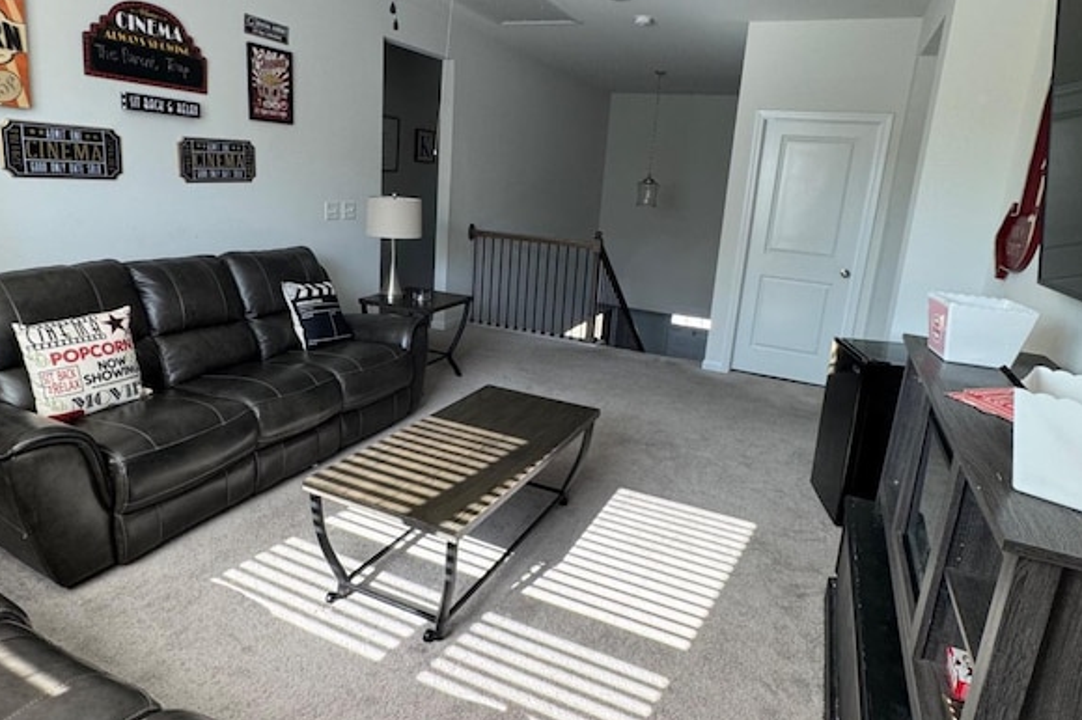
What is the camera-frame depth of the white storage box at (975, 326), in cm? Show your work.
Opposite edges: (926, 308), (1036, 322)
Real size across the view ≈ 28.0 cm
Size in the image = sqrt((1036 - 926)^2 + (322 - 308)^2) = 111 px
Focal length ≈ 650 px
Distance = focal length * real size / size in the image = 650 * 28.0 / 111 = 164.0 cm
